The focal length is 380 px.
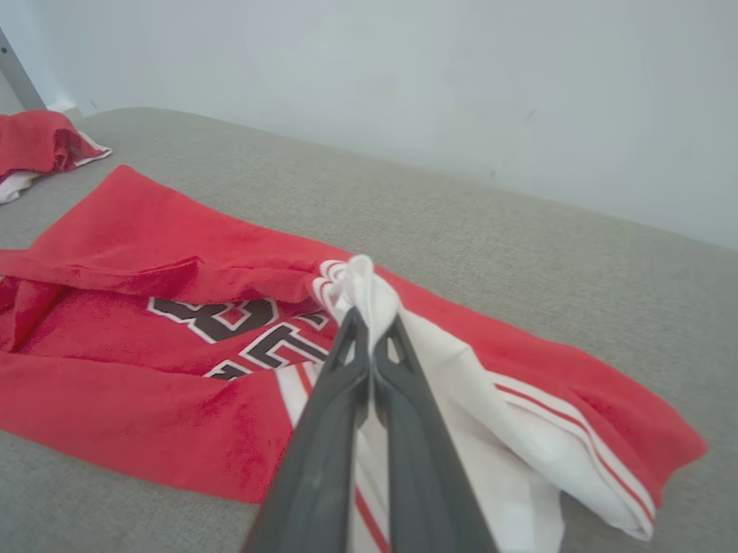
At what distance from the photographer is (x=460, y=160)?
22.14 inches

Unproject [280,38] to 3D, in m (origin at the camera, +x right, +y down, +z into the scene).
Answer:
(-0.133, -0.361, 0.596)

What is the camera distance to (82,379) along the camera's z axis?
18.6 centimetres

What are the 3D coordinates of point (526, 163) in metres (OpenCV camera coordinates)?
(0.217, -0.154, 0.516)

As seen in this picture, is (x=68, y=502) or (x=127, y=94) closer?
(x=68, y=502)

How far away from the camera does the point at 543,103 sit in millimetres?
465

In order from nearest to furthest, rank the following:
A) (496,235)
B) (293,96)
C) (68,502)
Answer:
(68,502) < (496,235) < (293,96)

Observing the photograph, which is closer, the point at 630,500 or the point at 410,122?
the point at 630,500

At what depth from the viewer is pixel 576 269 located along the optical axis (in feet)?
0.826

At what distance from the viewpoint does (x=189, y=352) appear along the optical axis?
20.2 cm

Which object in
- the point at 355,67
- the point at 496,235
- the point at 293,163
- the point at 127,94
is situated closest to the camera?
the point at 496,235

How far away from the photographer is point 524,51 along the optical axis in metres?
0.444

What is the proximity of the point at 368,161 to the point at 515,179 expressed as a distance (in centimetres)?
26.1

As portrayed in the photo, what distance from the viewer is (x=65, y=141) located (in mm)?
363

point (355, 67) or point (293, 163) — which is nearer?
point (293, 163)

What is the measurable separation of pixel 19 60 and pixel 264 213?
3.493 feet

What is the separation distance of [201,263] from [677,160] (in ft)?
1.691

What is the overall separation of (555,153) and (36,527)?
583 mm

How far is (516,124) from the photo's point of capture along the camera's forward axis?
0.494 metres

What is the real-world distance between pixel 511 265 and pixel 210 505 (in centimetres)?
22.1

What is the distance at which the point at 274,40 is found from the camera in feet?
1.979

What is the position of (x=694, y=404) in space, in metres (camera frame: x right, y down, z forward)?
(0.167, 0.065, 0.177)

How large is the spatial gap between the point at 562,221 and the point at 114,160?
423mm
